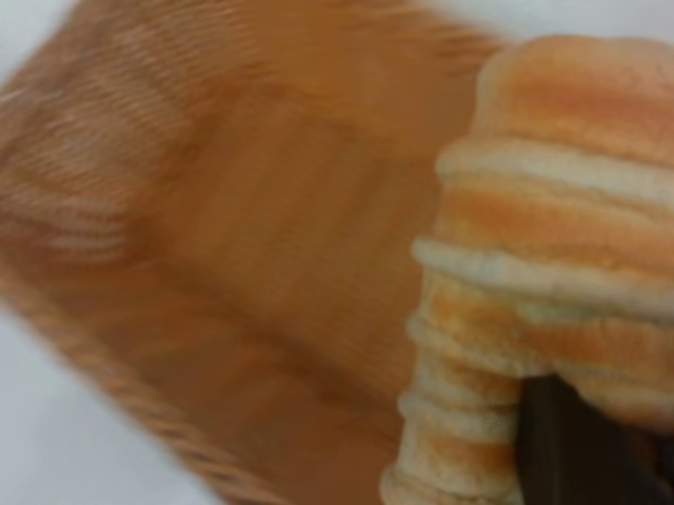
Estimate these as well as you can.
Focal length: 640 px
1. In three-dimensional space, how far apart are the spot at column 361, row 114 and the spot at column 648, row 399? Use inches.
10.0 in
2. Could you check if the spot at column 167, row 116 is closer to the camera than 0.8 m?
Yep
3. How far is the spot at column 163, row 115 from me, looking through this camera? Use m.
0.339 m
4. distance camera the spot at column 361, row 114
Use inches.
12.8 in
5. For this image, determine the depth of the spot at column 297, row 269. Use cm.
32.1 cm
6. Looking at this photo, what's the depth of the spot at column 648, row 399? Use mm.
89 mm
